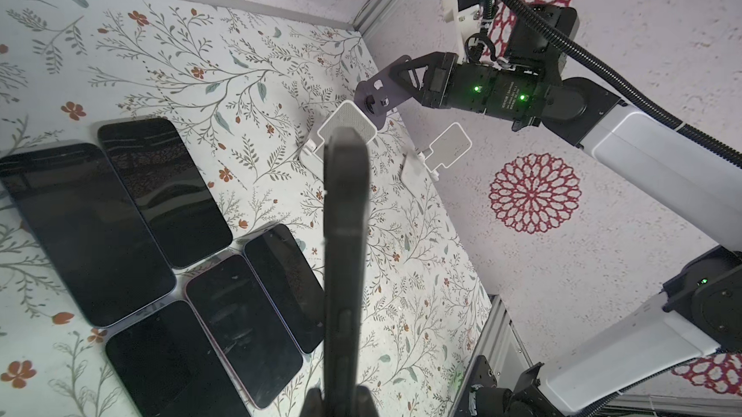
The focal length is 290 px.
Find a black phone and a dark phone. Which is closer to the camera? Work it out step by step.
Black phone: at (144, 146), depth ≈ 29.2 cm
Dark phone: at (64, 187), depth ≈ 24.2 cm
Compare the depths: 24.2 < 29.2
Closer: dark phone
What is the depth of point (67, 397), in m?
0.21
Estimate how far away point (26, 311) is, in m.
0.21
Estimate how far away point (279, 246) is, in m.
0.36
